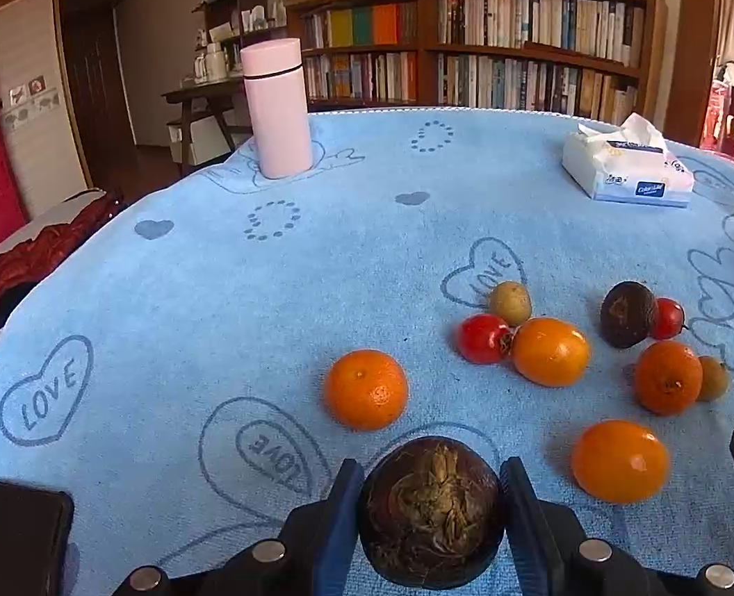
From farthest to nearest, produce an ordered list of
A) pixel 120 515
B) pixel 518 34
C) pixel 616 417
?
pixel 518 34, pixel 616 417, pixel 120 515

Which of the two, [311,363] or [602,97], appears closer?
[311,363]

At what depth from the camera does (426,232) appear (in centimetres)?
33.5

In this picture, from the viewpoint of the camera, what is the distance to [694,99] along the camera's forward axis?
3.263ft

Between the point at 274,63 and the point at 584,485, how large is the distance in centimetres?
44.5

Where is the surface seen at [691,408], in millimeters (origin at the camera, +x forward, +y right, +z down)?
(181, 179, 56)

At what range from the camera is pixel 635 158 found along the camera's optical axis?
1.158 ft

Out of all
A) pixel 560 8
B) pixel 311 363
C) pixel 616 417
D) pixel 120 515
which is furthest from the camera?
pixel 560 8

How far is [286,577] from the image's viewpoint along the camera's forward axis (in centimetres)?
6.5

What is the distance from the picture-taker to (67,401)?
0.651ft

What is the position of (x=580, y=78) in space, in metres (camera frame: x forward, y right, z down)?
(1.127, 0.645, -0.738)

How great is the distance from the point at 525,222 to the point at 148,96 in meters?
4.435

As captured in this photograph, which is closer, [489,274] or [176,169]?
[489,274]

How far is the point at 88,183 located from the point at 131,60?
1647mm

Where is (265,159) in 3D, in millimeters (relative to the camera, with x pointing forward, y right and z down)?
(469, -119, -161)

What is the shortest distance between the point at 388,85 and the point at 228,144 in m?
1.776

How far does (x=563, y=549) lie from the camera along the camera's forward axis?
65 millimetres

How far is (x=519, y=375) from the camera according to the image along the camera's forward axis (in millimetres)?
216

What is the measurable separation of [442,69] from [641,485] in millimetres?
1656

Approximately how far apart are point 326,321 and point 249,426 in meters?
0.085

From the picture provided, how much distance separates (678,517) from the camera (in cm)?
13.6

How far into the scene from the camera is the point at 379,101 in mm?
1736

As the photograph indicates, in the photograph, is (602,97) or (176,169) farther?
(176,169)
